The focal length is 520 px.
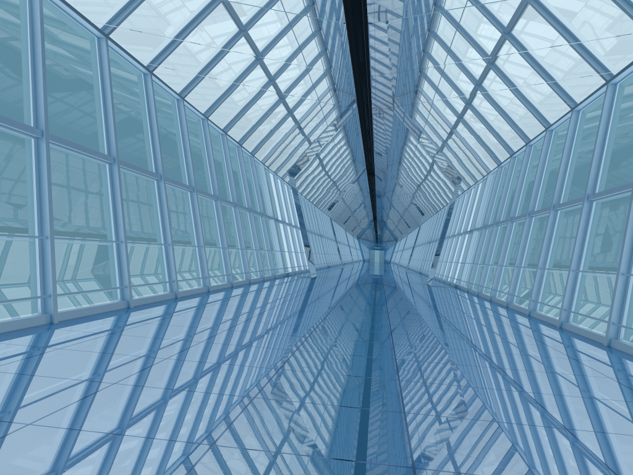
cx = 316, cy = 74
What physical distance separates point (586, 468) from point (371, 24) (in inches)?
176

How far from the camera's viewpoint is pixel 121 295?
800 centimetres

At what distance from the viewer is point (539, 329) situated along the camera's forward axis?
28.0ft

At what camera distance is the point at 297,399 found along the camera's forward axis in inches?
141

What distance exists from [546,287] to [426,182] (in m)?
8.05

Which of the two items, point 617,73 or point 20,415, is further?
point 617,73

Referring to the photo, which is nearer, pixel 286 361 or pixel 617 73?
pixel 286 361

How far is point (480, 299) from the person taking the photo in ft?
48.2

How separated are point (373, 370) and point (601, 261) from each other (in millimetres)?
24719

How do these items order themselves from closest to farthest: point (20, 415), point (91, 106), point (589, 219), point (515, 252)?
1. point (20, 415)
2. point (589, 219)
3. point (515, 252)
4. point (91, 106)

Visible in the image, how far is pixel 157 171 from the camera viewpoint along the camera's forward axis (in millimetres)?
10697

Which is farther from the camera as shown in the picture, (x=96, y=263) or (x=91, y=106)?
(x=91, y=106)

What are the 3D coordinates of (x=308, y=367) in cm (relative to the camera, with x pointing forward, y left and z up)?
(460, 7, -258)

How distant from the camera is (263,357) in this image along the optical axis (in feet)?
16.1

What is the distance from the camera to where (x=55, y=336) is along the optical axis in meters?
5.31

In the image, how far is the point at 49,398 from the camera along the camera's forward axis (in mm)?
3253

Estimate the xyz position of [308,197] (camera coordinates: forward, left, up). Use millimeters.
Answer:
(34491, 509, -8120)

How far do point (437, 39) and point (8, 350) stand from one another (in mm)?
5687

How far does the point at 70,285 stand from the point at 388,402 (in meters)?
34.2

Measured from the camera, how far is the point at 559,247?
80.8 feet

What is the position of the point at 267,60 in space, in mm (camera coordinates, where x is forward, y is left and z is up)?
(8429, 791, 226)

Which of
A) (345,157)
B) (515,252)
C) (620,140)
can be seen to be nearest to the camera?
(345,157)

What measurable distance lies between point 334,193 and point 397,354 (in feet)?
72.6
